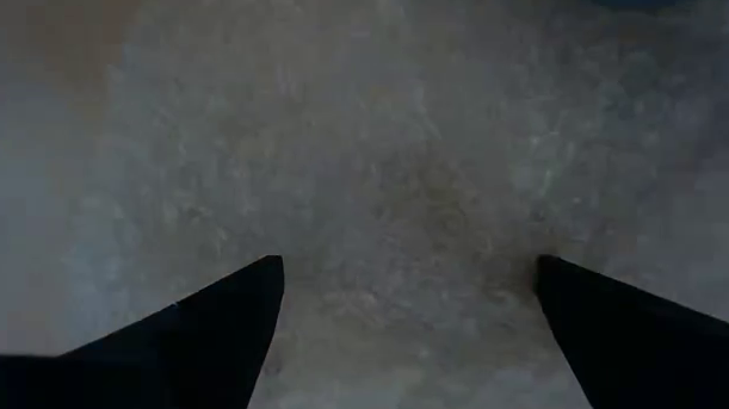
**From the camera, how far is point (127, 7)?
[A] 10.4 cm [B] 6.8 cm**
A

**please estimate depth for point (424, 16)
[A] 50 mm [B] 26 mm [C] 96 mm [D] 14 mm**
C

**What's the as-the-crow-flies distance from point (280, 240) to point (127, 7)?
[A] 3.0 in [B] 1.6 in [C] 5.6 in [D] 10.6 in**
A

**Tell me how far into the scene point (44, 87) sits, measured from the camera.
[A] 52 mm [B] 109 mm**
B

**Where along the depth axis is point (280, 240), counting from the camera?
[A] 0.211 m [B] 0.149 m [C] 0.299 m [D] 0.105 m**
D

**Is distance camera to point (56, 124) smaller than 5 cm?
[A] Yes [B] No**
B

